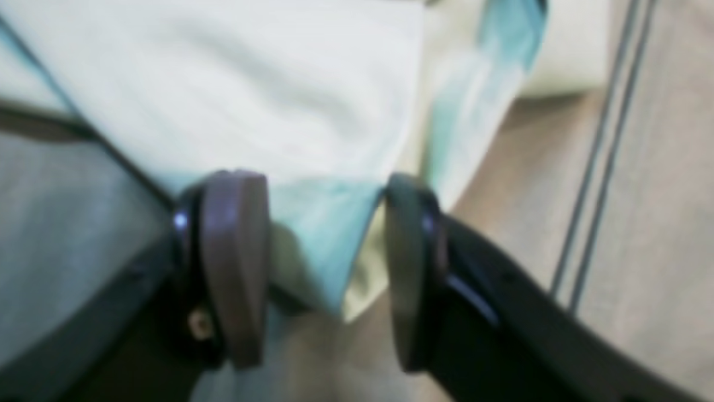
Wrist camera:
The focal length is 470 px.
In terms of depth, which comes first from the camera: pixel column 367, row 378 or pixel column 477, row 299? Reply in plain English.
=> Going with pixel column 477, row 299.
Let me know the depth of pixel column 179, row 98. Reply in plain English.
=> Somewhere near 128 millimetres.
Who is nearer to the camera, pixel column 382, row 364 or pixel column 643, row 124? Reply in plain English.
=> Pixel column 382, row 364 is closer to the camera.
What is the true 3D distance from pixel column 367, row 378 to pixel column 179, row 98? Reply in plain English.
=> ~94 millimetres
Compute the depth of pixel column 105, row 142 in camera coordinates. Reply in plain English.
=> 130 millimetres, roughly.
